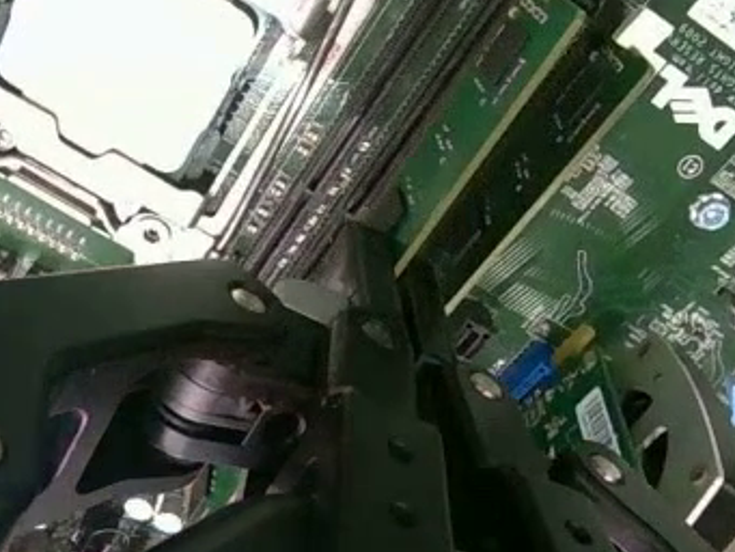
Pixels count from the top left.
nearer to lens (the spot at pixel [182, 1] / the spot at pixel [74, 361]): spot at pixel [74, 361]
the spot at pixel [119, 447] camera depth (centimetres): 10.2
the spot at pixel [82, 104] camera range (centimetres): 17.4
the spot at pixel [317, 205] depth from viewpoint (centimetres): 18.9
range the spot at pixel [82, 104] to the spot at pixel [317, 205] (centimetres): 5.4
